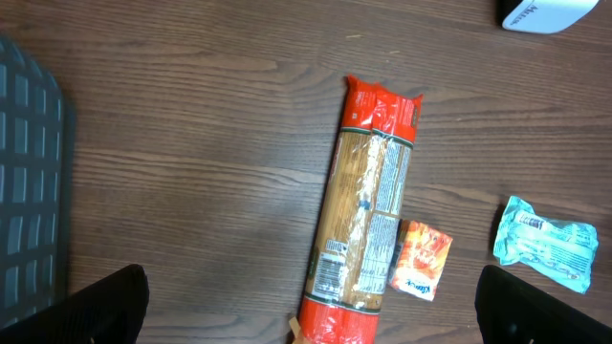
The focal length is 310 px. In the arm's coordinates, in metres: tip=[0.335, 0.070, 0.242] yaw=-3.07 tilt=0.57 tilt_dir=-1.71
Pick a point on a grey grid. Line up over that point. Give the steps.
Grey grid: at (31, 95)
Spot straight below the gripper: (276, 226)
Gap right in the image ≈ -0.200 m
Gap up in the image ≈ 0.108 m
Image right, in the arm's axes = (cos(yaw), sin(yaw)) = (cos(-3.07), sin(-3.07)) = (-0.997, -0.072)
Image up, in the arm's axes = (-sin(yaw), cos(yaw)) = (0.072, -0.997)
Move = gap right · image right + gap up · image up = -0.200 · (-0.997, -0.072) + 0.108 · (0.072, -0.997) = (0.207, -0.093) m
Target = tip + move = (0.335, 0.070) + (0.207, -0.093) = (0.542, -0.023) m
Distance to move = √(0.207² + (-0.093)²) = 0.227 m
Lined up before moving (within 0.02 m)? 0.227 ≥ 0.02, so no
